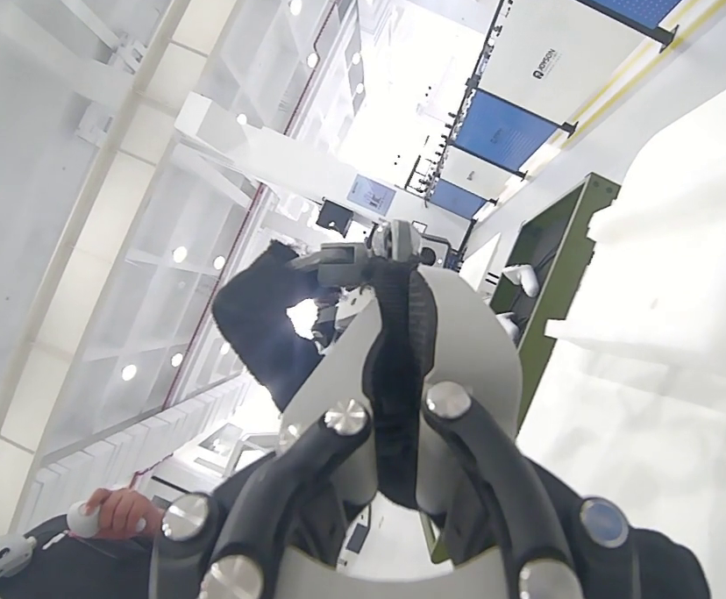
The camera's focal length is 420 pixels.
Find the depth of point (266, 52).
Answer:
5.7 meters.
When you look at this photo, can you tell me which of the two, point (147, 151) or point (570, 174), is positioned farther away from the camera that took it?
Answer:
Point (147, 151).
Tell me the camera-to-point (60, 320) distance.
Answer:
4.2 meters.
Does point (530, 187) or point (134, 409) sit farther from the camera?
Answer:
Point (134, 409).
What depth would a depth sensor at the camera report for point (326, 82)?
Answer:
6.9 meters.
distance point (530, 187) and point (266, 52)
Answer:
4.0 meters.
